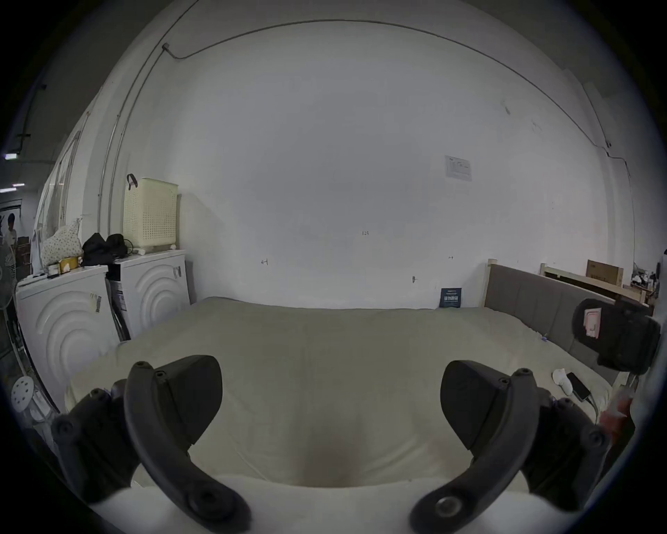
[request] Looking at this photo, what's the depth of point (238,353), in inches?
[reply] About 25.3 in.
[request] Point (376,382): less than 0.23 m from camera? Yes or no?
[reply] No.
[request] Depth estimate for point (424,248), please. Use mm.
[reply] About 1203 mm from the camera.
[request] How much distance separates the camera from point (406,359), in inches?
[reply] About 25.5 in.
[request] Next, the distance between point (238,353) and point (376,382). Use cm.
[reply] I'd say 50.5 cm.
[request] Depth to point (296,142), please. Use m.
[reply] It's 1.106 m away.
